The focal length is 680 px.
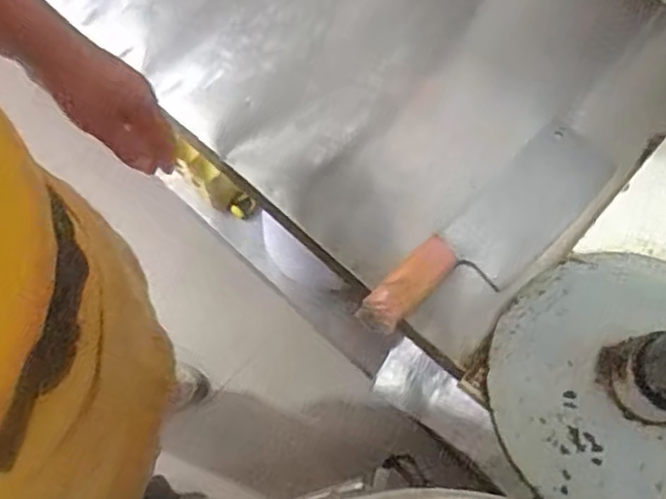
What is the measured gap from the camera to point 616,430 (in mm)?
511

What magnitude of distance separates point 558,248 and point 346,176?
20.6 centimetres

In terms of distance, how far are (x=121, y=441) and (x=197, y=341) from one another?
749 mm

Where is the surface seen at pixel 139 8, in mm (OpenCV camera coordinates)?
(-200, -250, 703)

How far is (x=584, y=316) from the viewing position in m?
0.552

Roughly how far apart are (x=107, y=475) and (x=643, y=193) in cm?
54.6

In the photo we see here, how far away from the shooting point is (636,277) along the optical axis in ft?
1.870

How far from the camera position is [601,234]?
61.3 cm

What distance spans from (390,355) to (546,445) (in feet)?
1.880

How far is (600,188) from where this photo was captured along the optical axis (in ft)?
2.007

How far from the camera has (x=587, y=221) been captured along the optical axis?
2.002 ft

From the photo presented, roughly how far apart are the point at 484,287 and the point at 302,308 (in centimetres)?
61.3

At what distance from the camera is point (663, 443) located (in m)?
0.506

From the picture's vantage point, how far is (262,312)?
4.245 feet

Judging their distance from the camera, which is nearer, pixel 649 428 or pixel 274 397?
pixel 649 428

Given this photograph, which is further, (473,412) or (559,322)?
(473,412)

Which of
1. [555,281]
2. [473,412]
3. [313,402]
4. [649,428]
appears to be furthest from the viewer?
[313,402]

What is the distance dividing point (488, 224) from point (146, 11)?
1.350 ft

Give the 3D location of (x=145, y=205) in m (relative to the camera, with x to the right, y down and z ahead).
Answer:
(-0.350, -0.082, 1.266)

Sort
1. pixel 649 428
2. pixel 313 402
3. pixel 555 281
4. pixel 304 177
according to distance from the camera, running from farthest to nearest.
pixel 313 402, pixel 304 177, pixel 555 281, pixel 649 428

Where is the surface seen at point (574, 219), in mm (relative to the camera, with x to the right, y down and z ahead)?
(218, -27, 610)

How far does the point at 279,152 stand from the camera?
66.0 cm

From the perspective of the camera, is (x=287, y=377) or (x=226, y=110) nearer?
(x=226, y=110)
